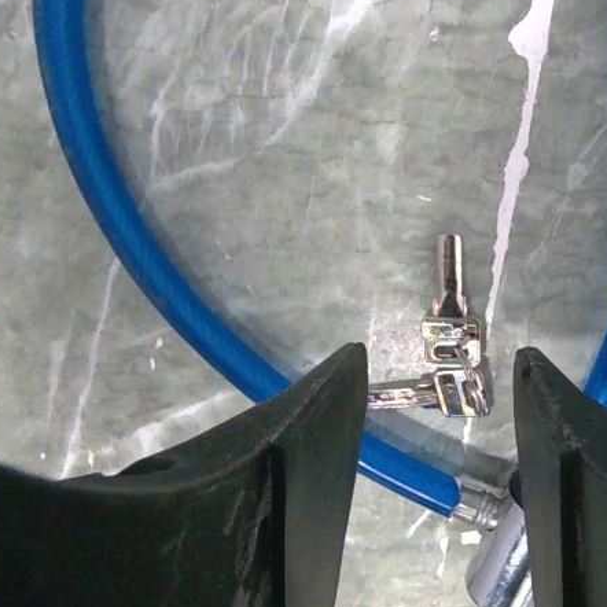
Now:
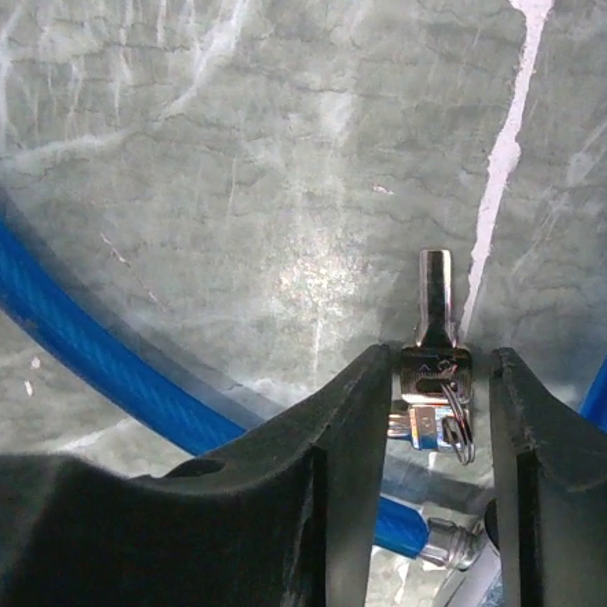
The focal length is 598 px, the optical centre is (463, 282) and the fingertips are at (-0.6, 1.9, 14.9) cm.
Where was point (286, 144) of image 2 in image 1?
[351, 164]
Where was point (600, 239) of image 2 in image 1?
[598, 234]
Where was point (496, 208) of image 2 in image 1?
[511, 209]
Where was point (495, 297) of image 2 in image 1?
[514, 285]
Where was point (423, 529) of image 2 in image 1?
[456, 490]
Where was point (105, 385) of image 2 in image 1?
[214, 359]
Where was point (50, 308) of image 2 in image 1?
[176, 296]
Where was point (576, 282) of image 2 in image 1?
[580, 271]
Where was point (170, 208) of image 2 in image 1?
[265, 215]
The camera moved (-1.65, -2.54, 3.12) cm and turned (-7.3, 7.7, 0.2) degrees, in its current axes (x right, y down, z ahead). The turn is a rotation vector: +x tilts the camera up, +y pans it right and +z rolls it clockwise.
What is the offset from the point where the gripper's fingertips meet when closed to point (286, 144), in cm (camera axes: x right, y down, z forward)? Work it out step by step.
Match in image 1: (351, 164)
Lens distortion: small
Corrected for the turn = (351, 164) rotated by (7.3, -7.7, -0.2) degrees = (259, 77)
Parallax in y = 77 - 144 = -67 px
Pixels from centre = 77 - 282 = -205 px
Depth = (focal length * move down - pixels from centre * move ahead) / parallax = (598 * (-2.54) - (-205) * 3.12) / (-67) = (-1518.92 - (-639.6)) / (-67) = -879.32 / (-67) = 13.1 cm
Right of the camera = (x - centre x) * depth / focal length = (286 - 463) * 13.1 / 598 = -3.9 cm
Down from the camera = (y - centre y) * depth / focal length = (144 - 282) * 13.1 / 598 = -3.0 cm
From the fingertips = (right, down, depth) - fingertips = (-3.9, -3.0, 13.1) - (-0.6, 1.9, 14.9) = (-3.3, -4.9, -1.8) cm
Between the fingers? no
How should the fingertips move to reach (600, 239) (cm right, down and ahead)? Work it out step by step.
Match in image 1: (598, 234)
Lens distortion: small
Corrected for the turn = (598, 234) rotated by (7.3, -7.7, -0.2) degrees = (517, 158)
Parallax in x = 517 - 600 = -83 px
Pixels from centre = 517 - 463 = 54 px
Depth = (focal length * move right - pixels from centre * move ahead) / parallax = (598 * (-1.65) - 54 * 3.12) / (-83) = (-986.7 - 168.48) / (-83) = -1155.18 / (-83) = 13.9 cm
Right of the camera = (x - centre x) * depth / focal length = (600 - 463) * 13.9 / 598 = 3.2 cm
Down from the camera = (y - centre y) * depth / focal length = (239 - 282) * 13.9 / 598 = -1.0 cm
From the fingertips = (right, down, depth) - fingertips = (3.2, -1.0, 13.9) - (-0.6, 1.9, 14.9) = (3.8, -2.9, -1.0) cm
Between the fingers? no
